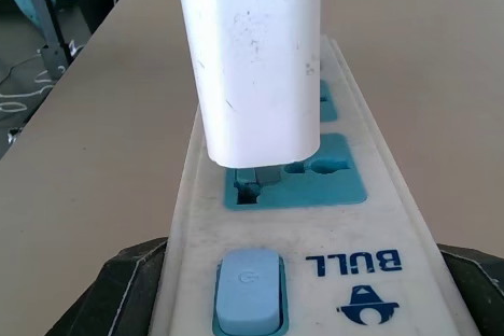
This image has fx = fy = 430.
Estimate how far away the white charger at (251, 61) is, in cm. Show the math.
Physical span ≈ 2.3 cm
Endpoints: (192, 61), (319, 61)
Apparent span = 319 - 192 = 127 px
Distance from the camera = focal length · physical span / apparent span = 430 · 2.3 / 127 = 7.8 cm
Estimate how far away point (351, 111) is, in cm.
13.0
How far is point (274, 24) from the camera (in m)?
0.07
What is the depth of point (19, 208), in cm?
16.4
